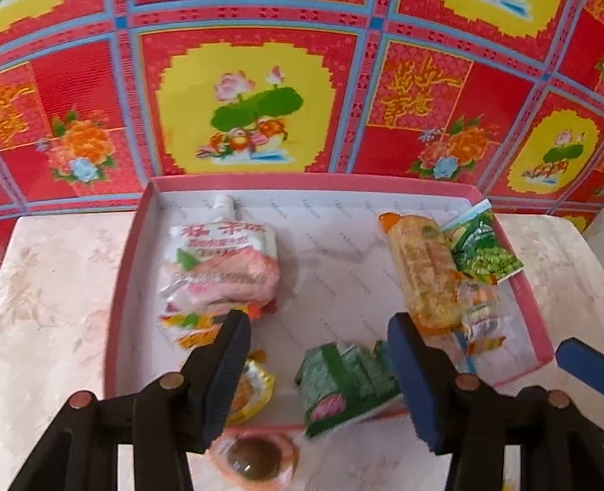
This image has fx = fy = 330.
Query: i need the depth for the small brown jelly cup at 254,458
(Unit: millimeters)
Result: 142
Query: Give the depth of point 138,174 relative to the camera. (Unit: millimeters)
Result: 221
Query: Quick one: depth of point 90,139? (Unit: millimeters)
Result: 187
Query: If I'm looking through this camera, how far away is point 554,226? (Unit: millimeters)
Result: 301
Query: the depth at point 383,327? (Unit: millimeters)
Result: 207
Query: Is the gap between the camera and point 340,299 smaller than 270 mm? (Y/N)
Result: Y
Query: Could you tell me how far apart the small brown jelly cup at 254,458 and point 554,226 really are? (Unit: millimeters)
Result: 388
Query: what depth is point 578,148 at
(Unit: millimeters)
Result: 231
